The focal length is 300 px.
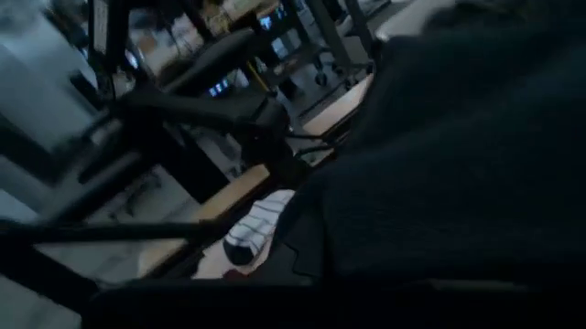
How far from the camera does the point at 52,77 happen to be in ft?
11.38

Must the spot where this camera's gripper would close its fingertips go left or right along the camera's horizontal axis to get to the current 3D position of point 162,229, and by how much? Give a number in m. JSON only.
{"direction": "left", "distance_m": 0.208}

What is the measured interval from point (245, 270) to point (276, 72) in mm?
2392

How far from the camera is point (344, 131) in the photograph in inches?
22.46

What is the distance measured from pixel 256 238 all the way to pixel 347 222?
333 mm

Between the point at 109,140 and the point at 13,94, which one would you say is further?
the point at 13,94

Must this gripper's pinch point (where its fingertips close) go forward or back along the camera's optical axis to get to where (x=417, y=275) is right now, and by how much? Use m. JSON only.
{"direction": "back", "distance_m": 0.049}

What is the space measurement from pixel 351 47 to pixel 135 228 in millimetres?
2201

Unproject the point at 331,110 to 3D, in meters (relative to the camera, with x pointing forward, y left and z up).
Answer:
(0.653, -0.085, 0.124)

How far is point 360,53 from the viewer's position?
2.28m

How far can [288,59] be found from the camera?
260.2cm

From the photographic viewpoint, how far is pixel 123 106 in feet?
1.63

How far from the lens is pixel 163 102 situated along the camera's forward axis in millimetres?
495

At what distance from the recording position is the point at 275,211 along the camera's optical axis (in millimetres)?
428

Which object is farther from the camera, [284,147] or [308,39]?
[308,39]

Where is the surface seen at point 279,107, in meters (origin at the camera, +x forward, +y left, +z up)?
(0.462, 0.021, 0.092)

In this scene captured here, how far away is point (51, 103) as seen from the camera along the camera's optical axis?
11.538 feet

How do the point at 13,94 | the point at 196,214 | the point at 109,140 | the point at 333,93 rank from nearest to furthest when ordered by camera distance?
the point at 196,214
the point at 109,140
the point at 333,93
the point at 13,94

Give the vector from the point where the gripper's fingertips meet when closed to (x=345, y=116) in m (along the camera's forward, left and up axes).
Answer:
(0.485, -0.094, 0.118)

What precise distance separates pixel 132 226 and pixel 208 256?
11.9cm

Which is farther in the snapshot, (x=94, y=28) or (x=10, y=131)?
(x=10, y=131)

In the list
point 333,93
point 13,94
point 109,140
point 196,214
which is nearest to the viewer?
point 196,214

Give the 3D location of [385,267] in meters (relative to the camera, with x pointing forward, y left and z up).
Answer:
(0.063, -0.019, -0.022)

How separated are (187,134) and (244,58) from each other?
0.30m

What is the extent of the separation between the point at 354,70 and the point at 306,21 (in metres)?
0.60

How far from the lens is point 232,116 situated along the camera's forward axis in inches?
17.50

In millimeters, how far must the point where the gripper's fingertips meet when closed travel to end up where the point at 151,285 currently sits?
79
